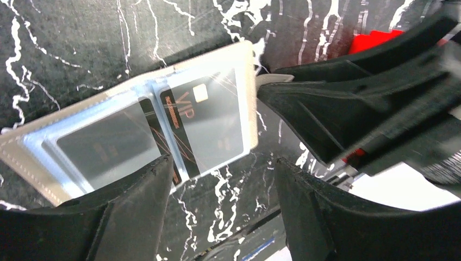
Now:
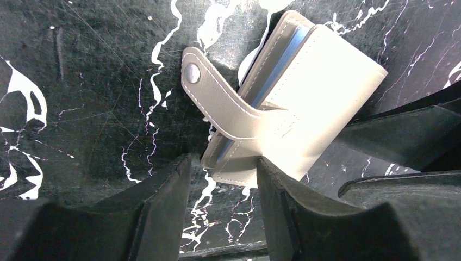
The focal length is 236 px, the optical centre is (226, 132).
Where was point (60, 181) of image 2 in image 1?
out of view
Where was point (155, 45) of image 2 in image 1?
out of view
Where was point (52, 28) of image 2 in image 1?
out of view
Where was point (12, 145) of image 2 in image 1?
out of view
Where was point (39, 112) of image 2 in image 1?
out of view
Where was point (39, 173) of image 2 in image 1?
out of view
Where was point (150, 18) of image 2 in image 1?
out of view
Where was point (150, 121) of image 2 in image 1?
out of view
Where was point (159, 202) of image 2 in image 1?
on the gripper
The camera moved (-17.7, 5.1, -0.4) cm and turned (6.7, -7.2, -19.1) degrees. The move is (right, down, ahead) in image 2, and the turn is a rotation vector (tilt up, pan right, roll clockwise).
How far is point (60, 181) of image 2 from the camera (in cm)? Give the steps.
Match in image 1: out of view, so can't triangulate
Depth ≈ 13.0 cm
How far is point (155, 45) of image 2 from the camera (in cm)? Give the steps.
Match in image 1: out of view, so can't triangulate
Depth ≈ 10.9 cm
